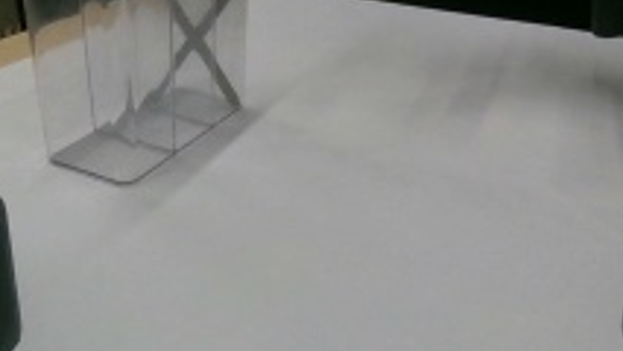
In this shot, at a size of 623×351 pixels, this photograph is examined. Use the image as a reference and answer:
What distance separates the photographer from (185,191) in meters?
0.33

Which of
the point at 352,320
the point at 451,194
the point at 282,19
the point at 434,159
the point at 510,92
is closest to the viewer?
the point at 352,320

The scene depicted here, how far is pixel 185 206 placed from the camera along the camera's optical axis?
12.34 inches

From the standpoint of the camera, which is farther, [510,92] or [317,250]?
[510,92]

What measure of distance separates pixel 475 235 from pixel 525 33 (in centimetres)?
35.5

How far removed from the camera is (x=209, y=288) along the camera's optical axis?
0.861 ft

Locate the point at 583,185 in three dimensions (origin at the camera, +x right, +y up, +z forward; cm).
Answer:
(14.9, -0.6, 36.3)

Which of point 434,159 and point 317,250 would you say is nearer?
point 317,250

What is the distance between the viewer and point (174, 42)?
0.33 m

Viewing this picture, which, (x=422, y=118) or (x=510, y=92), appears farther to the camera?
(x=510, y=92)

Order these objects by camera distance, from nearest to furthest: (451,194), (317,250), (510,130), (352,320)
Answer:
(352,320) → (317,250) → (451,194) → (510,130)

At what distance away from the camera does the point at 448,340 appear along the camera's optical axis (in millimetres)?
249

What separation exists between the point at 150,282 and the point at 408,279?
11.0 centimetres

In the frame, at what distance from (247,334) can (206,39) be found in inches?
7.07

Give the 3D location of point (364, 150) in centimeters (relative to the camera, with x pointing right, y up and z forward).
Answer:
(3.0, 1.5, 38.1)

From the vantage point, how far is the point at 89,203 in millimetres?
310

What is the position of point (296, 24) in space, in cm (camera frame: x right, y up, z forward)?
(-1.5, 13.9, 59.0)

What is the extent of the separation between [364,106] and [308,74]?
2.54 inches

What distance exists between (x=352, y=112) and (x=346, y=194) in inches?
4.09

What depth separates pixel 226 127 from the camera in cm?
39.6

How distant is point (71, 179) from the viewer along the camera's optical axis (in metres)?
0.33

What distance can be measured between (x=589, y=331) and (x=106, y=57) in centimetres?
24.0

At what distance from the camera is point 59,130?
12.84 inches
